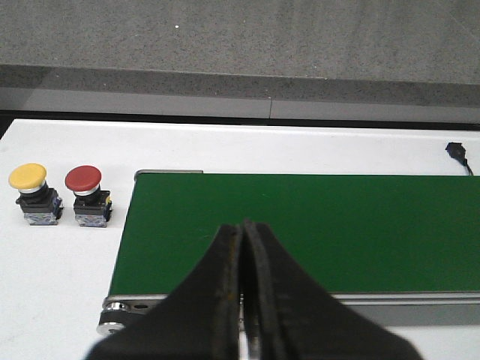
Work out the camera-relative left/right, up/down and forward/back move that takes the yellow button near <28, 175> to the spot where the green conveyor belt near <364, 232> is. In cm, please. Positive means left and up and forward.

-36.2, -5.8, -2.6

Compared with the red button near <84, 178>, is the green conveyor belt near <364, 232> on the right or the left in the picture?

right

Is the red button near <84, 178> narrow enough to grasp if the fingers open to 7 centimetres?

Yes.

